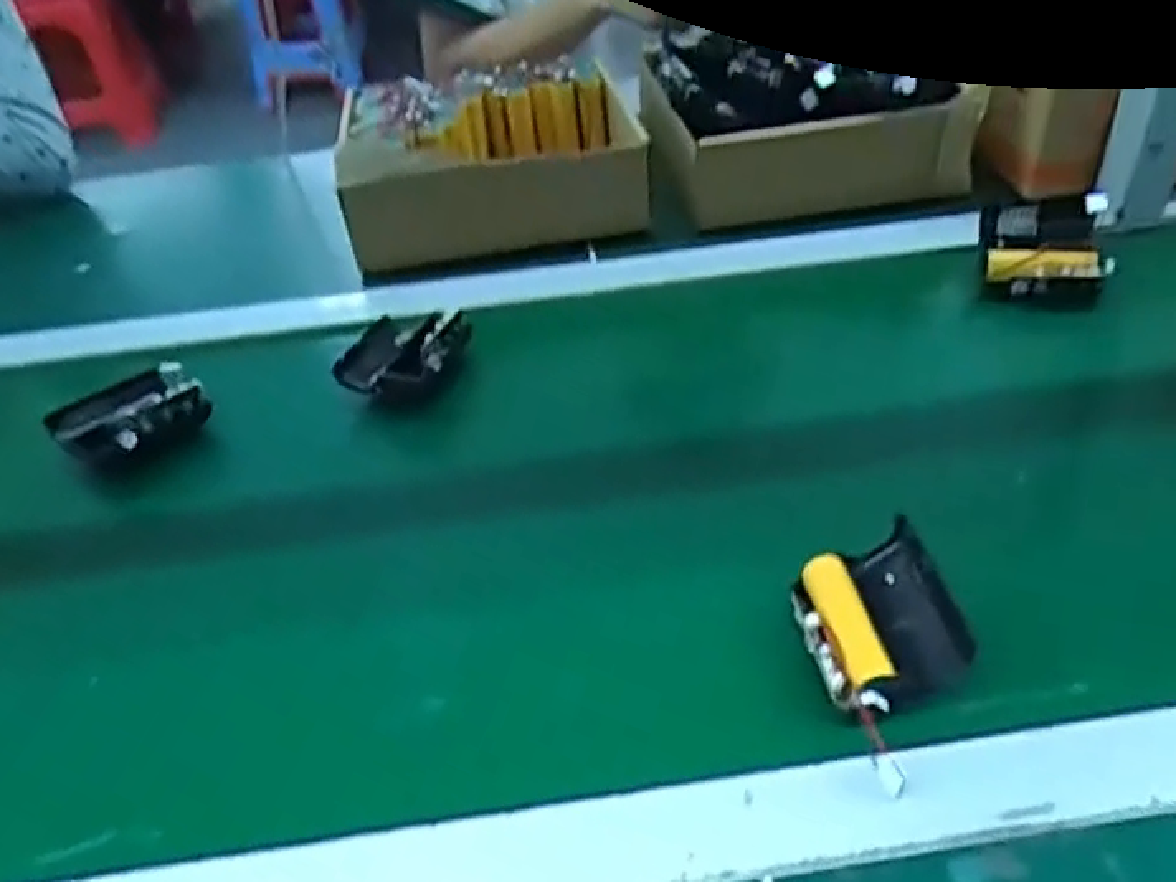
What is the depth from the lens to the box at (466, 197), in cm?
81.0
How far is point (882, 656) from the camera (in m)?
0.396
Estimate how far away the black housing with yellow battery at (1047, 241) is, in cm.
67.9
